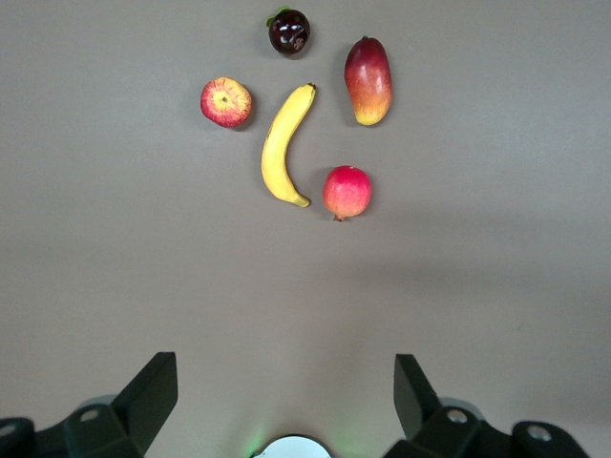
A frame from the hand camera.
**Question:** Find: distance between gripper tips and the red round fruit located at (347, 190). I need it in millimetres.
**Answer:** 413 mm

